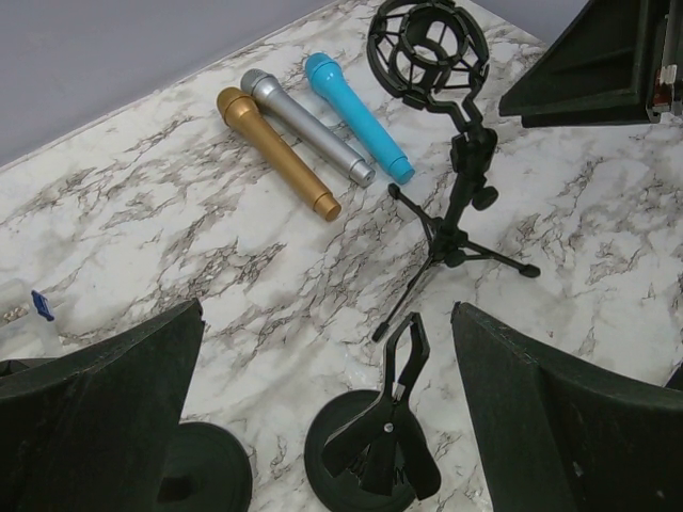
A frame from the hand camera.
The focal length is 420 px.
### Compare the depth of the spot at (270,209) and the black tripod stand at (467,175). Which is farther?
The spot at (270,209).

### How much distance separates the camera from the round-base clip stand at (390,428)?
7.0 inches.

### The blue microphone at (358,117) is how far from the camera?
21.4 inches.

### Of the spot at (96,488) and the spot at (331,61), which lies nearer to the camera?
The spot at (96,488).

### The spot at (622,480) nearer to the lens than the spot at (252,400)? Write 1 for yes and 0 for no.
1

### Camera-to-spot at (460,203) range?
14.0 inches.

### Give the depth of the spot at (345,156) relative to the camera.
20.2 inches.

